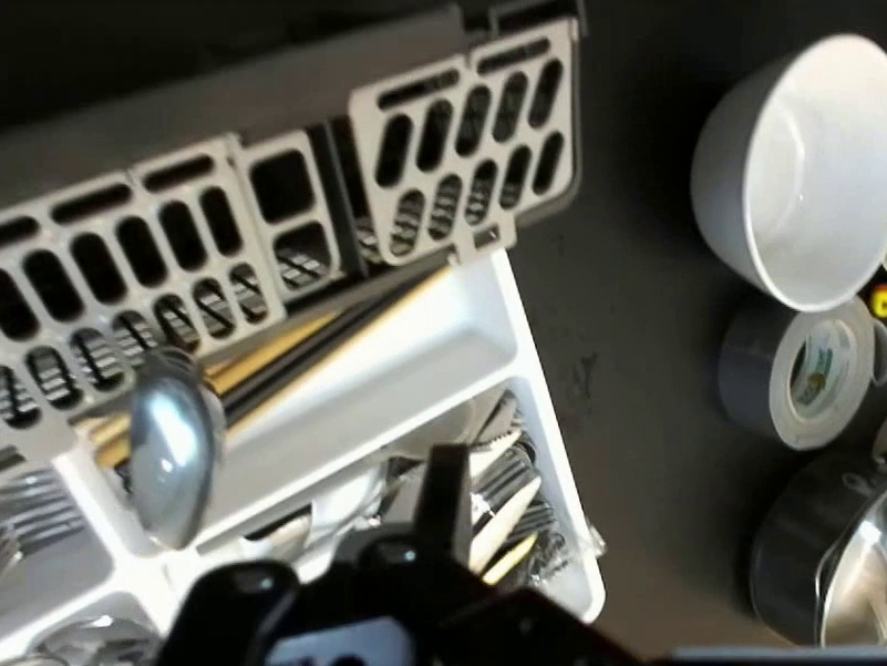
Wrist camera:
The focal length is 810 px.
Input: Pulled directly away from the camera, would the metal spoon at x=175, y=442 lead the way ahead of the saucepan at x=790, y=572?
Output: No.
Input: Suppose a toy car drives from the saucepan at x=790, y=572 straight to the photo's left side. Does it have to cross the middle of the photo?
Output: Yes.
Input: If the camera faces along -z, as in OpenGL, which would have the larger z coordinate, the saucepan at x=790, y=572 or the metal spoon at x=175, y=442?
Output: The metal spoon.
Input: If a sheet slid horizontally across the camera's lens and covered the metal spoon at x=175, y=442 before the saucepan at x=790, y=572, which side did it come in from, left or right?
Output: Left.
